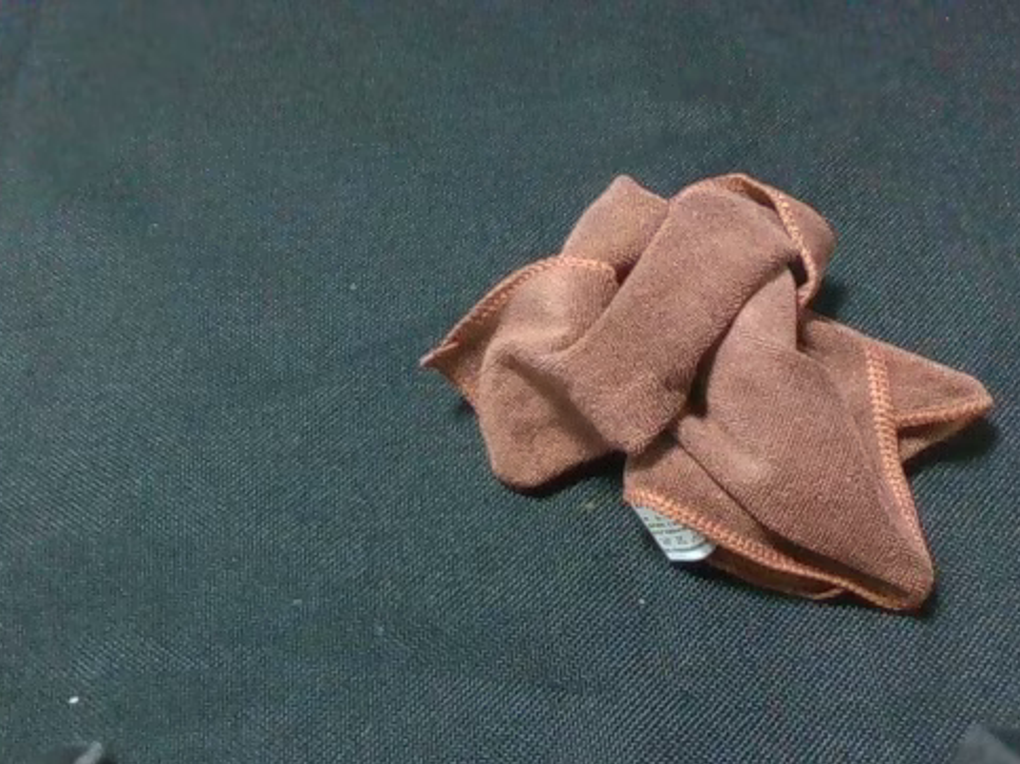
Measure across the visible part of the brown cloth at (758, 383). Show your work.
Physical size ≈ 14.3 cm
Edge pixels: (505, 281), (922, 449)
Size in pixels = √((922 − 505)² + (449 − 281)²) = 450 px
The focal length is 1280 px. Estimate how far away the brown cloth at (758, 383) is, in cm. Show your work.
Distance = focal length × physical size / size in pixels = 1280 × 14.3 / 450 = 40.7 cm
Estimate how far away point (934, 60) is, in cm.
51.5
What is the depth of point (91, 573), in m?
0.412
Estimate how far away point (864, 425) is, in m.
0.404
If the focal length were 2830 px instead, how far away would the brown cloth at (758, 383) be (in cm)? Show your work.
Distance = focal length × physical size / size in pixels = 2830 × 14.3 / 450 = 89.9 cm
